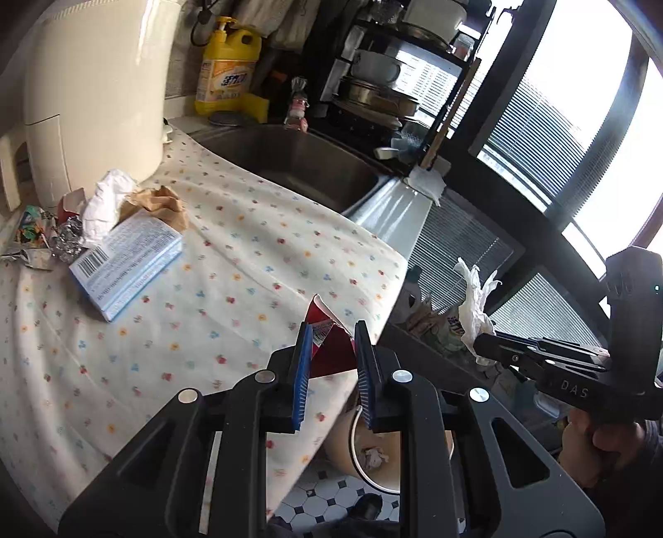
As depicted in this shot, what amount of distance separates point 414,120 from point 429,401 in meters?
0.65

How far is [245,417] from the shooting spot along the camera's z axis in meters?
0.06

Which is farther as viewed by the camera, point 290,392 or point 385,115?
point 385,115

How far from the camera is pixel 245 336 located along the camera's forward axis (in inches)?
7.57

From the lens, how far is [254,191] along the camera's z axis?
0.30 m

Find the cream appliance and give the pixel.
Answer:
[96, 90]

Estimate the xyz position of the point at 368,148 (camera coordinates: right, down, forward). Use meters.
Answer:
(0.088, -0.276, 0.555)

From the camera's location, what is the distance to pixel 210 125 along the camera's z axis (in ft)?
1.42

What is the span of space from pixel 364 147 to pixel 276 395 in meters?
0.59

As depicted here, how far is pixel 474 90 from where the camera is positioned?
0.50m

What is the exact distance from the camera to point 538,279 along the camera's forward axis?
2.310 ft

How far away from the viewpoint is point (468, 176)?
2.195 feet

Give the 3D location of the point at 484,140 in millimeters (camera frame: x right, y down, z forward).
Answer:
(447, -365, 578)

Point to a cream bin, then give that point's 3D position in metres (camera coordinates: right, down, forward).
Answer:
(365, 458), at (0.085, 0.478, 0.492)

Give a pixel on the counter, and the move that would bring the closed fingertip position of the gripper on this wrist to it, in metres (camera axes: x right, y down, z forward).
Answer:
(232, 264), offset (-0.095, -0.035, 0.103)

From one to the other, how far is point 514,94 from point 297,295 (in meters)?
0.78

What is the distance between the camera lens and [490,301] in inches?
33.70

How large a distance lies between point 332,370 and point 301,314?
0.334ft

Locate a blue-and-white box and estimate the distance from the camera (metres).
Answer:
(124,264), 0.162 metres

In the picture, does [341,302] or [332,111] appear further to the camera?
[332,111]

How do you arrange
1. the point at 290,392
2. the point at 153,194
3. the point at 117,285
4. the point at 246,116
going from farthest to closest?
the point at 246,116 → the point at 153,194 → the point at 117,285 → the point at 290,392
